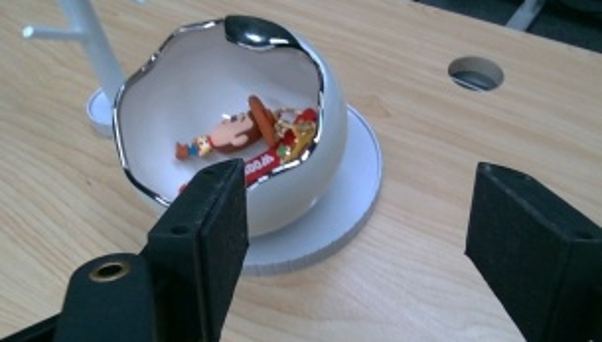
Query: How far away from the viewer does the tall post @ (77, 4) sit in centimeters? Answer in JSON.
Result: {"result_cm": 29.6}
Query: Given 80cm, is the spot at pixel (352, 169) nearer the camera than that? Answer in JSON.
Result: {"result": true}
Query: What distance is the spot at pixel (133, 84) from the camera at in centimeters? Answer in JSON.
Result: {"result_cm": 26.7}
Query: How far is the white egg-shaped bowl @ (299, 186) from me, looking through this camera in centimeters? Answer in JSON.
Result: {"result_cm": 22.3}
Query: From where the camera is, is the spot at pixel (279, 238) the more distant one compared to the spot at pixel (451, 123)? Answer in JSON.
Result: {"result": false}
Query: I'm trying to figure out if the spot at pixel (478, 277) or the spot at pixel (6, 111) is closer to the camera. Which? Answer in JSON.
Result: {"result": "spot at pixel (478, 277)"}
